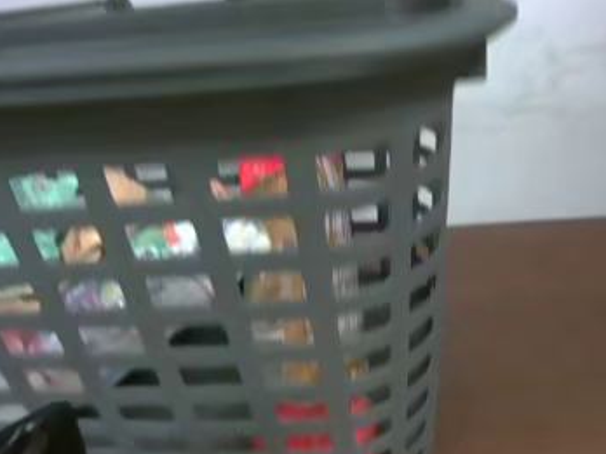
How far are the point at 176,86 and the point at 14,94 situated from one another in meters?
0.05

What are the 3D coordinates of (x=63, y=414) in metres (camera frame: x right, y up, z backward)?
(-0.036, -0.029, -0.092)

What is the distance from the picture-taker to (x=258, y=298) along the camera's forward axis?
0.760 ft

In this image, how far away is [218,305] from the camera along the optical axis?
23.0 cm

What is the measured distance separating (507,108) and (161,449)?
1.498 feet

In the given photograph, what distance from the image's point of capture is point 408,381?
264 millimetres

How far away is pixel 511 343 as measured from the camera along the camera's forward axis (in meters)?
0.44

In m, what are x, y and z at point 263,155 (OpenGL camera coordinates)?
(-0.012, 0.023, -0.185)

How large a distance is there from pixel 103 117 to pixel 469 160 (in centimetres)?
48.3

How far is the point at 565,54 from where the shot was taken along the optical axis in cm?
53.1

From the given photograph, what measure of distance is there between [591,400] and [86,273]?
1.107 ft

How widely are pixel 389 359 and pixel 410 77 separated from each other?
0.438 feet

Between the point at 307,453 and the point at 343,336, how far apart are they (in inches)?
3.03

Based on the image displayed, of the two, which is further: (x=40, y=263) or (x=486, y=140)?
(x=486, y=140)

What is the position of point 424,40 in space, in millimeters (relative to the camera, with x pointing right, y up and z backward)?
(34, 51, -152)

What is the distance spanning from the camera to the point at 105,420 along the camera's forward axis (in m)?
0.29

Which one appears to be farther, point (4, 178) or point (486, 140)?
point (486, 140)

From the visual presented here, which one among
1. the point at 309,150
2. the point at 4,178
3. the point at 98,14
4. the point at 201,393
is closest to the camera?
the point at 309,150

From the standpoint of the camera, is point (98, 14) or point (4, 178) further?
point (98, 14)

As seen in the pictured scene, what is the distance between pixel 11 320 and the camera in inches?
9.94

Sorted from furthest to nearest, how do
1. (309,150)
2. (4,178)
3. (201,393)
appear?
(201,393) → (4,178) → (309,150)

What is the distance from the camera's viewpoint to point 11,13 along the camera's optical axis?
0.47 meters

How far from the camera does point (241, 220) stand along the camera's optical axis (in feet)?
0.67
